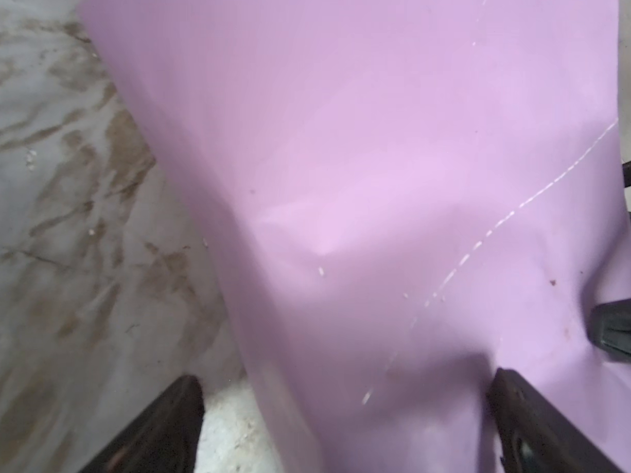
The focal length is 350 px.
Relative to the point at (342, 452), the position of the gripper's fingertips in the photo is higher.
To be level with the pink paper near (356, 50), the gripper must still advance 2.1 centimetres.
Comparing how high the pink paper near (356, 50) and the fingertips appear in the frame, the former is higher.
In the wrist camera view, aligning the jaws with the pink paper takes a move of 0.3 centimetres right and 8.1 centimetres up.
